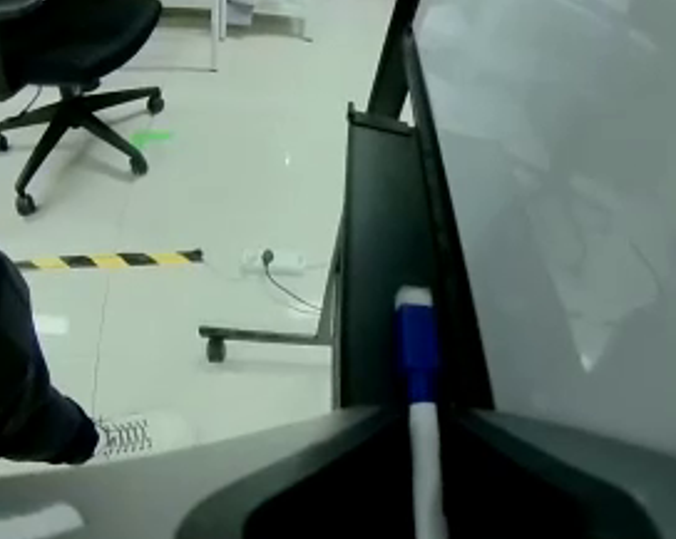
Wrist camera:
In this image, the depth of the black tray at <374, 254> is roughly 15cm.
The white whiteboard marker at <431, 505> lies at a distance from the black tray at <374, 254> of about 9cm.
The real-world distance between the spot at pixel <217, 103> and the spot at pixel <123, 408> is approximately 115cm.
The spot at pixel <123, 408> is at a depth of 84cm.
